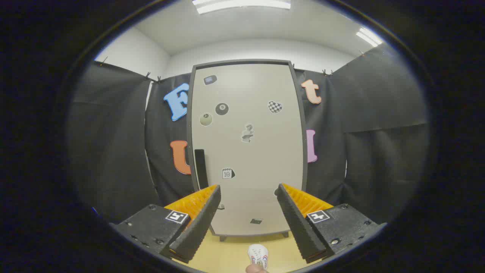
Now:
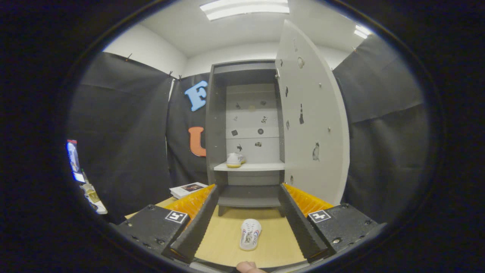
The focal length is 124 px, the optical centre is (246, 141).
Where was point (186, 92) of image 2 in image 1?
[165, 98]
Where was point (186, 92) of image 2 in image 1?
[165, 97]
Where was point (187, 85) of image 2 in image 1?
[166, 89]
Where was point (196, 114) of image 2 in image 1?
[177, 124]
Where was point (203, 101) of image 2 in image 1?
[184, 109]
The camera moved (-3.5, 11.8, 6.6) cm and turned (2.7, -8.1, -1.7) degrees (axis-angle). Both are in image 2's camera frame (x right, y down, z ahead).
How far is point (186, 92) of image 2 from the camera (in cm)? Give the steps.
Same point in image 1: (165, 97)
Lens distortion: too large to triangulate
Estimated depth ~ 111.8 cm
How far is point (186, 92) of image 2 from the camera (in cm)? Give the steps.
Same point in image 1: (165, 97)
Lens distortion: too large to triangulate
Estimated depth ~ 111.9 cm
